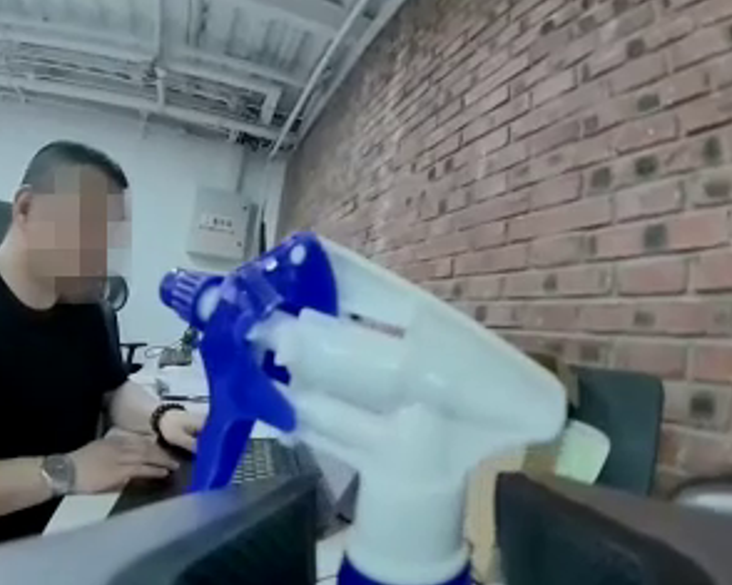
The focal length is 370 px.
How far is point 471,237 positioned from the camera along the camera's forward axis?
82.9cm

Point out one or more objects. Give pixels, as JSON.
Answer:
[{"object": "spray bottle", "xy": [402, 516]}]

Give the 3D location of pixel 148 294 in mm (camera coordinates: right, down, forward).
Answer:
(-1725, 21, 2792)

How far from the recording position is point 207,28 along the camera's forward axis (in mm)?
2148

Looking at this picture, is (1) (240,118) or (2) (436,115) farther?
(1) (240,118)

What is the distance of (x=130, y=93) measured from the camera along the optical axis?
8.377 ft

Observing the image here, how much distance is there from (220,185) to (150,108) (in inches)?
33.08

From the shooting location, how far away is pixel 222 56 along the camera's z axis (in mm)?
2325

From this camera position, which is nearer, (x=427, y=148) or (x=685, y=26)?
(x=685, y=26)

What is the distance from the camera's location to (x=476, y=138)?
858 mm

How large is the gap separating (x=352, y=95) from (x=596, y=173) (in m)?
1.643

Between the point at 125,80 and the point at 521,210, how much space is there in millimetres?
3237

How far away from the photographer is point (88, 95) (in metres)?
2.399

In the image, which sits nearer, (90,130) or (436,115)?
(436,115)

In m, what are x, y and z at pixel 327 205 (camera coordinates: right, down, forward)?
(-0.201, -0.447, 1.900)

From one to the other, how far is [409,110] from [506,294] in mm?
825

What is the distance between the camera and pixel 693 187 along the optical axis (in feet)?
1.295

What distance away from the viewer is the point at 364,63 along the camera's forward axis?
1.782 meters
